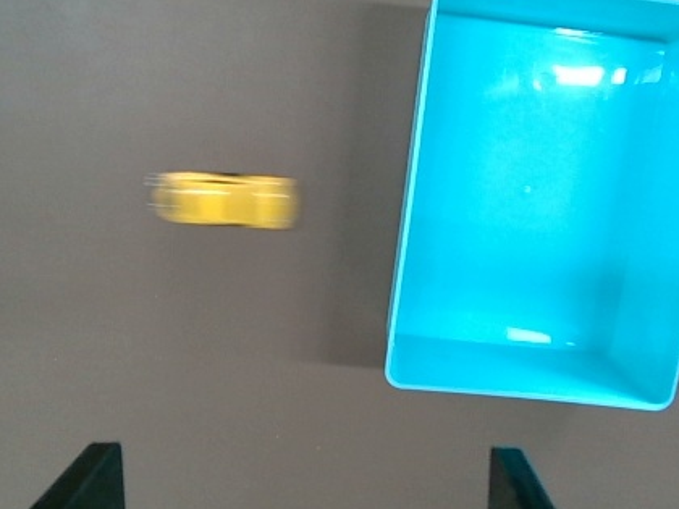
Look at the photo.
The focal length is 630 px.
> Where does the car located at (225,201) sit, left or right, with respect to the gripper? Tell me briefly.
The car located at (225,201) lies to the gripper's left.
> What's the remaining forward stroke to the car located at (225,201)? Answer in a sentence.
The axial distance from the jaws to the car located at (225,201) is 38.8 centimeters.
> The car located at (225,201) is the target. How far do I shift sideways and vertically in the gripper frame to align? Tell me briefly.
Shift 9.6 centimeters left and 4.3 centimeters up.
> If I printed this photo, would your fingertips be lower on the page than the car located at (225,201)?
Yes.
